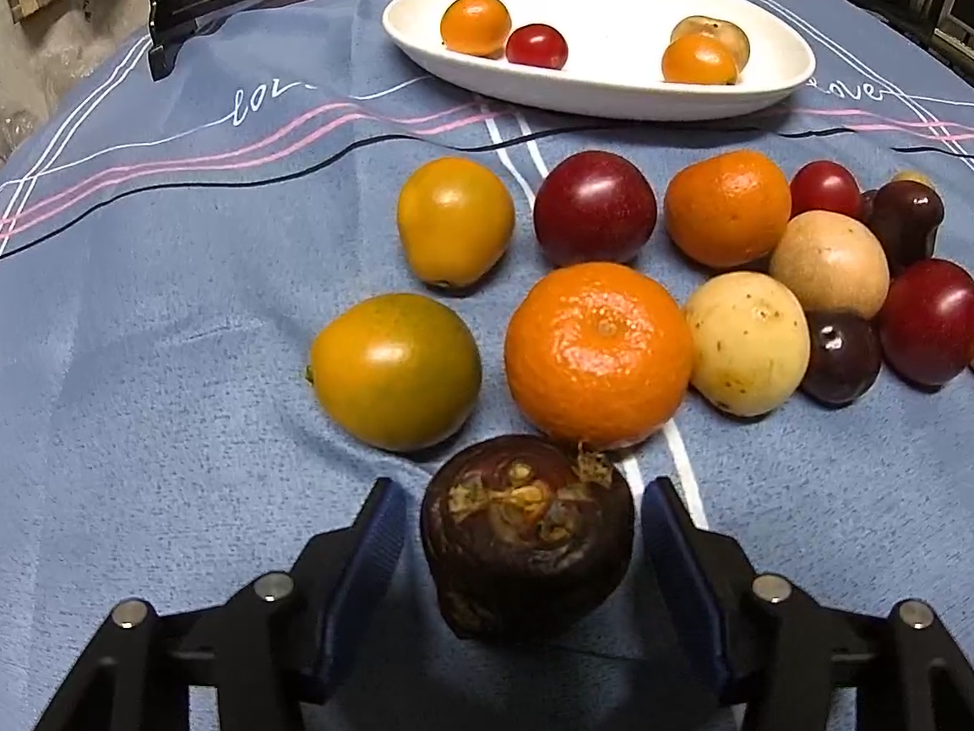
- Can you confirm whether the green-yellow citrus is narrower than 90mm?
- yes
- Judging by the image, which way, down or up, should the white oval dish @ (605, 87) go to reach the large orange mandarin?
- down
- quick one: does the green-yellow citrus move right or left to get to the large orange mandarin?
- right
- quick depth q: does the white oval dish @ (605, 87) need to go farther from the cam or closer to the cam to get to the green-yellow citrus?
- closer
